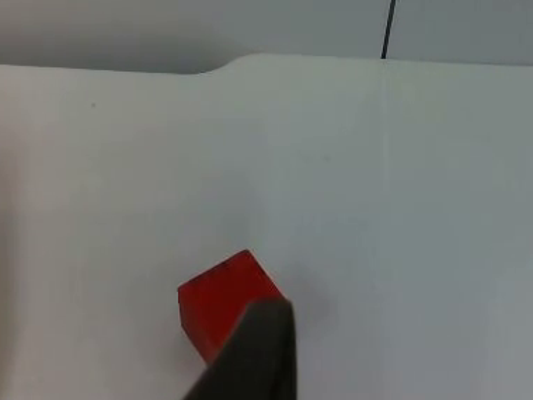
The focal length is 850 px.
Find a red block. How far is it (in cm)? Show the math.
Position in the image: (219, 298)
Endpoints: (185, 331), (264, 271)
Apparent span = √((264 - 185)² + (331 - 271)²) = 99 px
True span ≈ 6.4 cm
Depth = focal length × true span / apparent span = 850 × 6.4 / 99 = 54.9 cm
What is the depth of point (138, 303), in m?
0.56
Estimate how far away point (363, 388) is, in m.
0.53
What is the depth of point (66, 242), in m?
0.59
